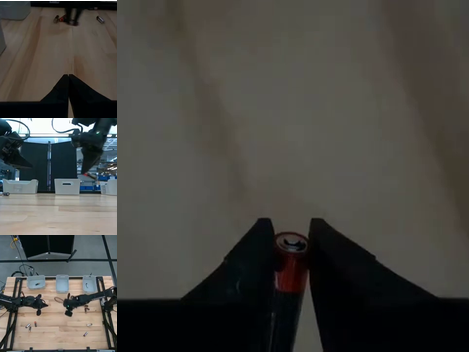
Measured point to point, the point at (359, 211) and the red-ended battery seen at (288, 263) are 104 mm apart.
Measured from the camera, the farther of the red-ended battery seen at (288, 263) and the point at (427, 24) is the point at (427, 24).
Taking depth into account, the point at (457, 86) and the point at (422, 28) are 41 mm apart.
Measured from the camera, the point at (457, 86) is 198 mm away.
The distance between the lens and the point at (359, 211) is 190 mm.
